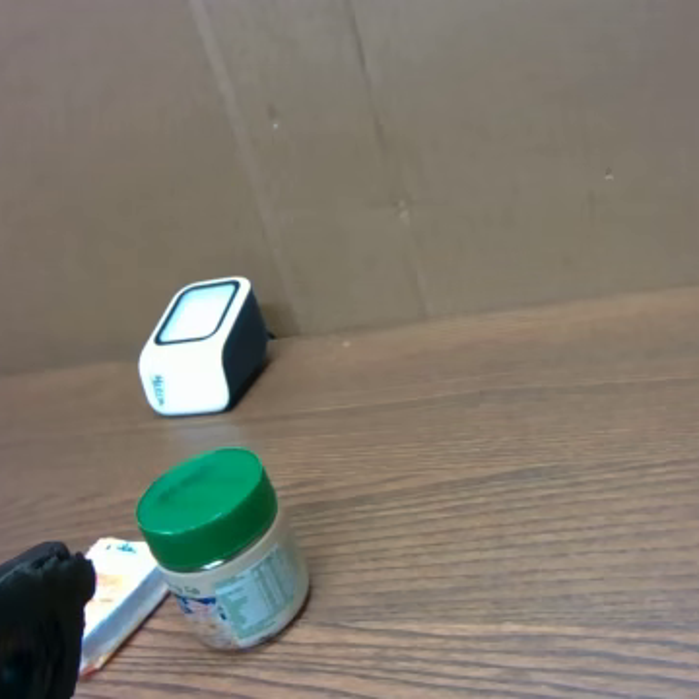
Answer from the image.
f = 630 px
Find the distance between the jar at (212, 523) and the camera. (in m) 0.291 metres
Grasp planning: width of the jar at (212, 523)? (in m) 0.062 metres
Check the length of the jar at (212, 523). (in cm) 9.9 centimetres
